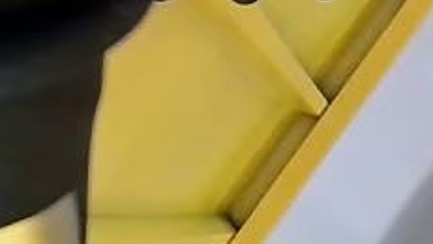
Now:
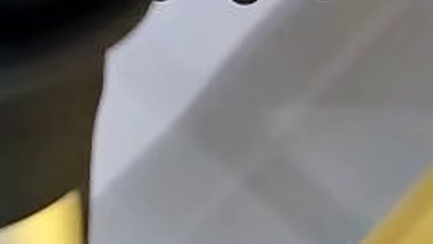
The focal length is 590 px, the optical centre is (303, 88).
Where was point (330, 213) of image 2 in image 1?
out of view
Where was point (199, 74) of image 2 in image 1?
[367, 235]
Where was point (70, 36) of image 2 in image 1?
on the gripper
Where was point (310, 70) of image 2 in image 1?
out of view
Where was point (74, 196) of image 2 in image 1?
on the gripper
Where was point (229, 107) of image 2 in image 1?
out of view
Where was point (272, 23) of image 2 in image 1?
out of view
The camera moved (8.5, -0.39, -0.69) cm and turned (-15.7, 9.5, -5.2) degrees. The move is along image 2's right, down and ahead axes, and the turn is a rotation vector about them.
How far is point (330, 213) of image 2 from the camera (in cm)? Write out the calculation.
Same point in image 1: out of view, so can't triangulate
Depth by eye ≈ 76.2 cm
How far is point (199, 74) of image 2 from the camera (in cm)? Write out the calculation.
Same point in image 1: (367, 235)
Lens distortion: small
With the camera's turn undone = (367, 235) rotated by (15.7, -9.5, 5.2) degrees = (262, 71)
Shift in x = 262 - 199 = 63 px
Pixels from centre = 262 - 303 = -41 px
Depth = (focal length · move right - pixels from centre · move ahead) / shift = (590 · 8.5 - (-41) · (-0.69)) / 63 = (5015 - 28.29) / 63 = 4986.71 / 63 = 79.2 cm
